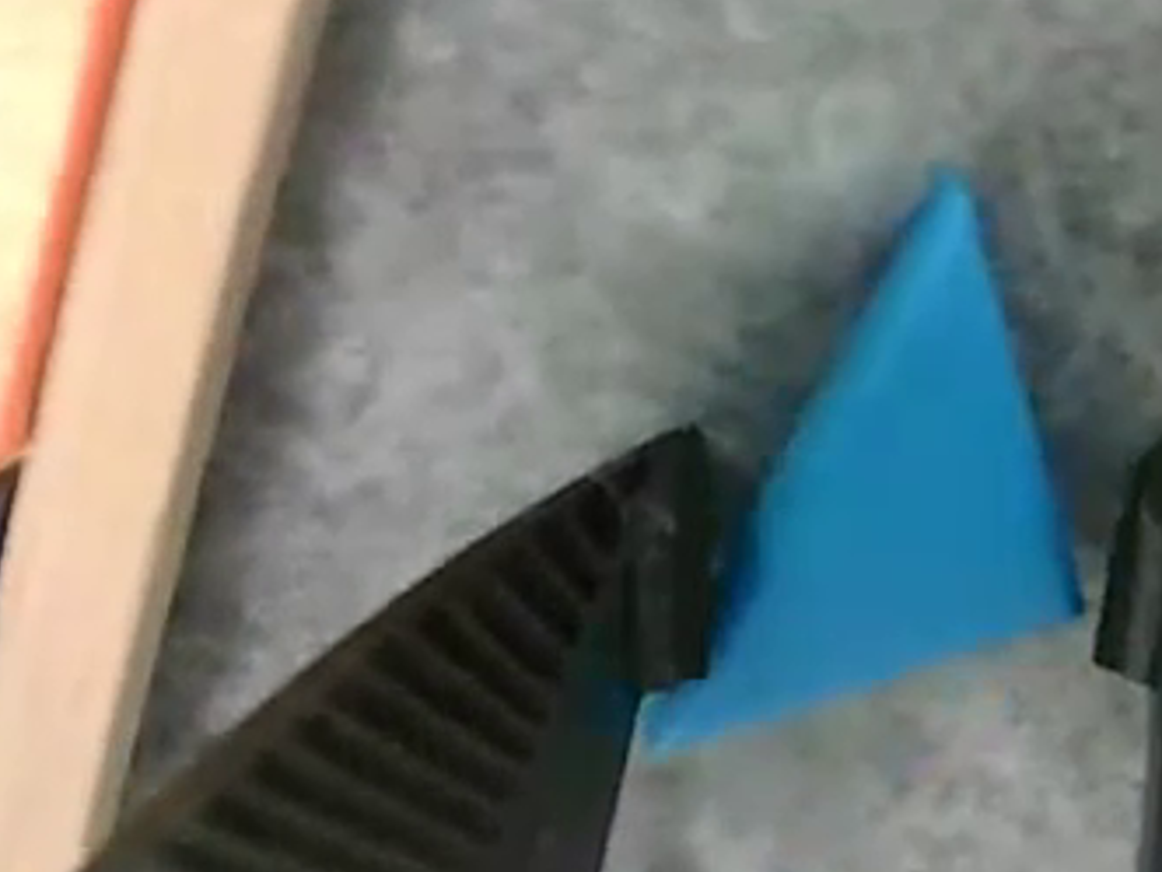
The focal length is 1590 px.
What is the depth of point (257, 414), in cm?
11.6
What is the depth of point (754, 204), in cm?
11.1
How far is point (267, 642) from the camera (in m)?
0.122
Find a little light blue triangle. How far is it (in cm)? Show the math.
Location: (901, 404)
Endpoints: (781, 450), (1073, 616)
Size in the image = sqrt((1073 - 781)^2 + (616 - 450)^2) = 336 px
Real size ≈ 2.4 cm
Distance from the camera = focal length * real size / size in the image = 1590 * 2.4 / 336 = 11.4 cm
